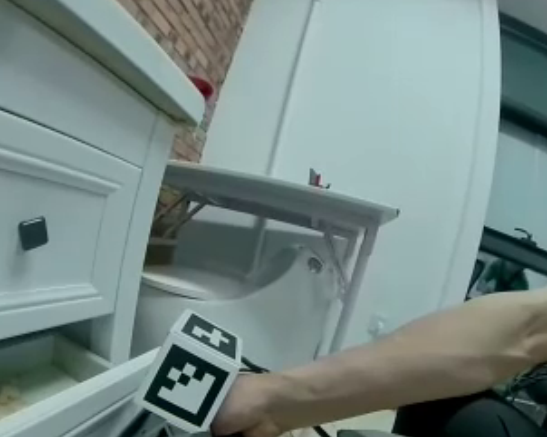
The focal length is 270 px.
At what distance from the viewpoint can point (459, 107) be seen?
119.0cm

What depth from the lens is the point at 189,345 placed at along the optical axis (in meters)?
0.19

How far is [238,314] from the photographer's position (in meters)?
0.65

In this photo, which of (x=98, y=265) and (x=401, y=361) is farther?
(x=98, y=265)

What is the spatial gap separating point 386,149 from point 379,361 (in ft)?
3.85

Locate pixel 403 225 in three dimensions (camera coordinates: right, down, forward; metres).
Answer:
(0.556, 0.012, 1.130)

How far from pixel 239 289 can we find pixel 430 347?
0.58 metres

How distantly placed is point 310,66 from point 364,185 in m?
0.67

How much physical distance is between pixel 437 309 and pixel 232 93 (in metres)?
1.41

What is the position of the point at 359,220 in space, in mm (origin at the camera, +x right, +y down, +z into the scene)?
(214, -1, 677)

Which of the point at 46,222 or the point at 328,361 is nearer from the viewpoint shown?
the point at 328,361

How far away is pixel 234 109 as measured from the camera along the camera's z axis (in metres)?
1.38

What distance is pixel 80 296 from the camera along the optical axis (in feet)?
0.97

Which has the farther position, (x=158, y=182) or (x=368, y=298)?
(x=368, y=298)

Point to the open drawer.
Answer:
(29, 425)

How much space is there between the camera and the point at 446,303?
1024 millimetres

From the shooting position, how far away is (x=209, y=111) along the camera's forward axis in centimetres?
135.4

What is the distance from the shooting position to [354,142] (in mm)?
1241
